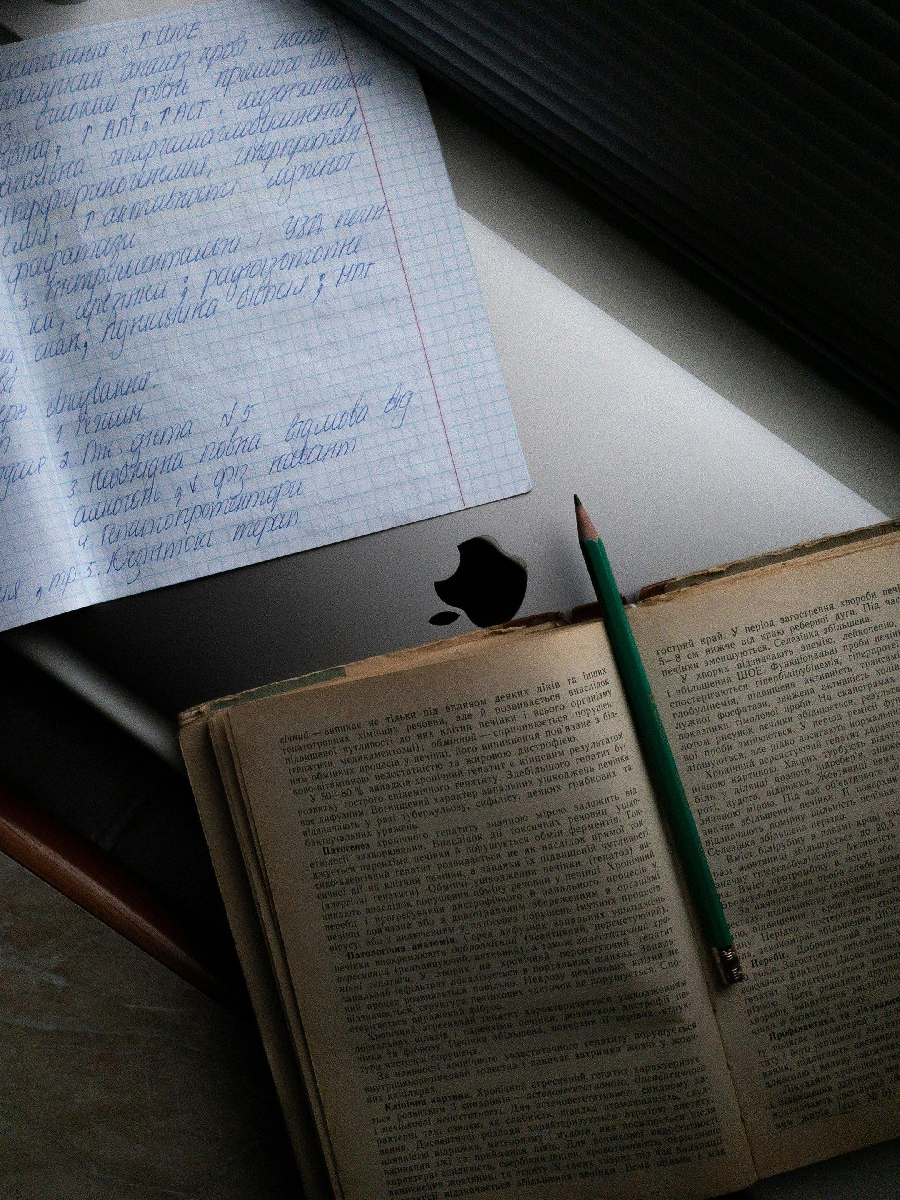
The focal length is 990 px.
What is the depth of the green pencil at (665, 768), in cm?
43.0
